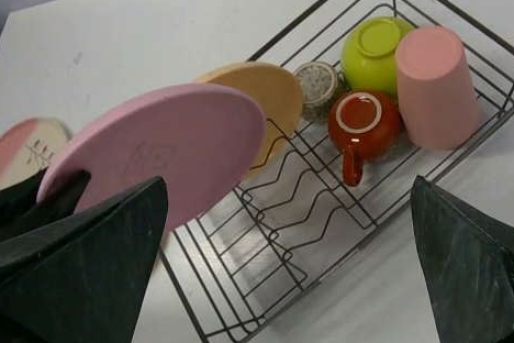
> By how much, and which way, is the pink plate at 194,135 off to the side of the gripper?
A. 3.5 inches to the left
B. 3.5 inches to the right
A
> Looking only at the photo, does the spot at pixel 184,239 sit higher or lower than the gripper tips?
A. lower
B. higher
A
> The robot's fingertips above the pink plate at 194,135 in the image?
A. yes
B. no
B
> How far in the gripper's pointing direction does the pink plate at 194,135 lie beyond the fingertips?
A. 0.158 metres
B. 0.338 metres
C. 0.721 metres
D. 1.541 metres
A
